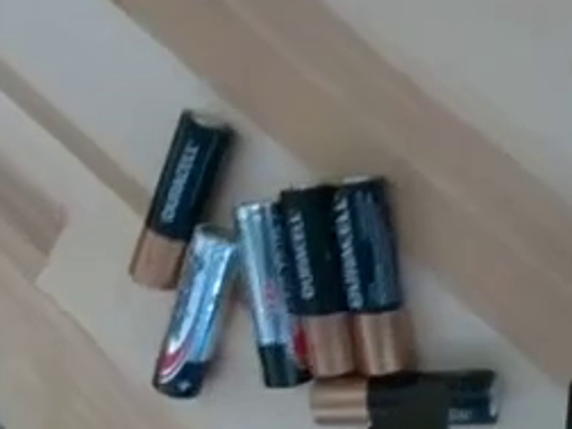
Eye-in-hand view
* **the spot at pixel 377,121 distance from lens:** 0.187 meters.
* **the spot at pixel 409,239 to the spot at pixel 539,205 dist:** 0.034 meters.
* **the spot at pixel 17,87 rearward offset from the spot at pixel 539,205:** 0.068 meters.
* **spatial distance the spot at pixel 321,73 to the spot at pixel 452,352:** 0.078 meters.
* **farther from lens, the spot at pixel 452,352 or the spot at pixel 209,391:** The spot at pixel 209,391.
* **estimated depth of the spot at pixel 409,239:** 0.187 meters.
